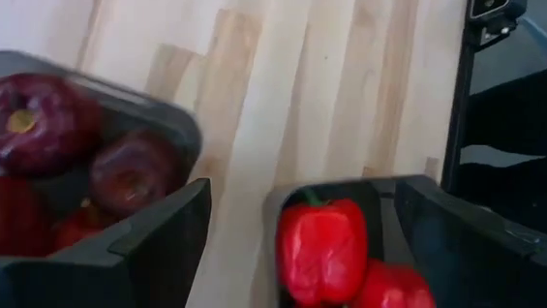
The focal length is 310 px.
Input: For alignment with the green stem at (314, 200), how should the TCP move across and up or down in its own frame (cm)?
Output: Right 2.0 cm, then down 8.4 cm
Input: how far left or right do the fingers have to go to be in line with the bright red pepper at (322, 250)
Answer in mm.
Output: Right 24 mm
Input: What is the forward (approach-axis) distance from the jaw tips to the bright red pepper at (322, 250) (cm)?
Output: 9.2 cm
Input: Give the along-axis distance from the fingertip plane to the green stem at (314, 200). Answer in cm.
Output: 13.1 cm
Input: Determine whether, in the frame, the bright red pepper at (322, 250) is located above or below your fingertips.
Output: Below
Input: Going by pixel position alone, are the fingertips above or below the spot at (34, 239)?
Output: Above
